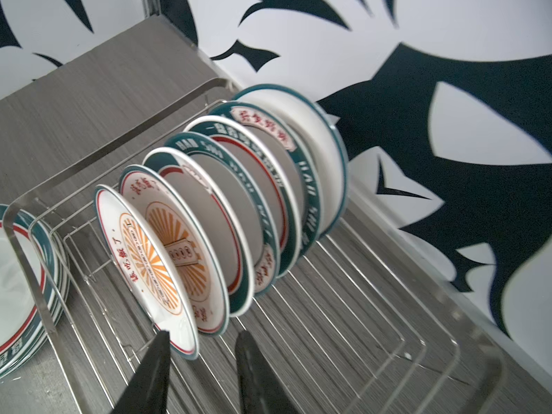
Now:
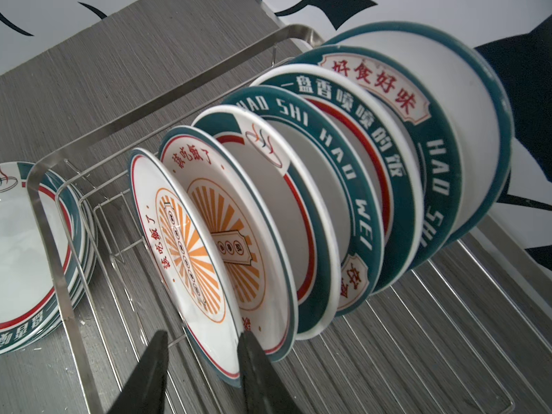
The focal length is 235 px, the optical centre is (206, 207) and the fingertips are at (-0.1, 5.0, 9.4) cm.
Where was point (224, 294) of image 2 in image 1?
[178, 291]
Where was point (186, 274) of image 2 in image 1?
[151, 282]
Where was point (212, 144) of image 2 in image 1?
[156, 178]
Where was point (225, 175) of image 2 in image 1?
[170, 198]
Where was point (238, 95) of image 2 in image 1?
[176, 138]
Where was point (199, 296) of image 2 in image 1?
[163, 297]
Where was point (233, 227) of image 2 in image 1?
[181, 236]
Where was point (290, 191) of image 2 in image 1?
[217, 205]
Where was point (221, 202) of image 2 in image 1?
[171, 218]
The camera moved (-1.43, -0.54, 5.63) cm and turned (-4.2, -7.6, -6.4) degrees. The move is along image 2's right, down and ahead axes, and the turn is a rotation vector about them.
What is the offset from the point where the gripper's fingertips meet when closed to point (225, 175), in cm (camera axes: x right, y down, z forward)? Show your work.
Match in image 1: (170, 198)
Lens distortion: small
Without the rotation = (170, 198) rotated by (4.2, 7.6, 6.4) degrees = (203, 179)
Shift in x = 203 − 225 = -22 px
Pixels from centre = 203 − 206 = -3 px
Depth = (focal length × move right − pixels from centre × move ahead) / shift = (235 × (-1.43) − (-3) × 5.63) / (-22) = (-336.05 − (-16.89)) / (-22) = -319.16 / (-22) = 14.5 cm
Right of the camera ≈ 1.2 cm
Down from the camera ≈ -1.8 cm
Offset = (right, down, depth) − fingertips = (1.2, -1.8, 14.5) − (-0.1, 5.0, 9.4) = (1.3, -6.8, 5.1) cm
Would the fingertips close on that exact spot? no
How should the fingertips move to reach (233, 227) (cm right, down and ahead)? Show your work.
Match in image 1: (181, 236)
Lens distortion: small
Without the rotation = (181, 236) rotated by (4.2, 7.6, 6.4) degrees = (210, 217)
Shift in x = 210 − 233 = -23 px
Pixels from centre = 210 − 206 = 4 px
Depth = (focal length × move right − pixels from centre × move ahead) / shift = (235 × (-1.43) − 4 × 5.63) / (-23) = (-336.05 − 22.52) / (-23) = -358.57 / (-23) = 15.6 cm
Right of the camera = (x − centre x) × depth / focal length = (233 − 206) × 15.6 / 235 = 1.8 cm
Down from the camera = (y − centre y) × depth / focal length = (227 − 207) × 15.6 / 235 = 1.3 cm
Offset = (right, down, depth) − fingertips = (1.8, 1.3, 15.6) − (-0.1, 5.0, 9.4) = (1.9, -3.7, 6.2) cm
Would the fingertips close on that exact spot? no
